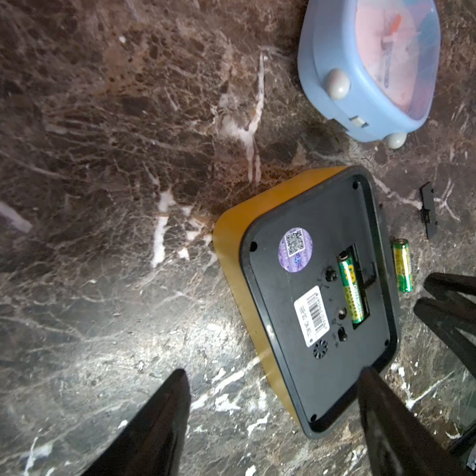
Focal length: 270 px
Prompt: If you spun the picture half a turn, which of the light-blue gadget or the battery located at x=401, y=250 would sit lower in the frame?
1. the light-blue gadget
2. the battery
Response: 1. the light-blue gadget

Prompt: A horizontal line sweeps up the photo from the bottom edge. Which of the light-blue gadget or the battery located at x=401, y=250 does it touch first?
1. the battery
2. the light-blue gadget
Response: 1. the battery

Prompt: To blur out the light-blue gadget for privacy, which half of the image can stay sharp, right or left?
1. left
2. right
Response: 1. left

